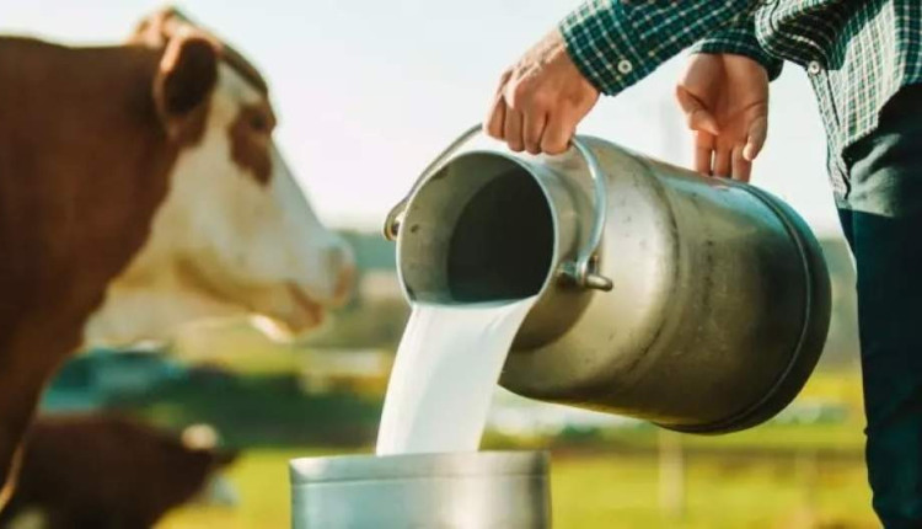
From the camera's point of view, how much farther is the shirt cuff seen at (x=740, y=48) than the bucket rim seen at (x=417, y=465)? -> 0.57m
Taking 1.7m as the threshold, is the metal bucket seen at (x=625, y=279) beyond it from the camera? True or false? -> true
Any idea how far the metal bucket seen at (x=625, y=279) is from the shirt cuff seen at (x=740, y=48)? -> 0.39m
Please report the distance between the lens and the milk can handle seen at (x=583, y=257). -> 2.40m
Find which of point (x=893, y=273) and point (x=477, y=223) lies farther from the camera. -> point (x=477, y=223)
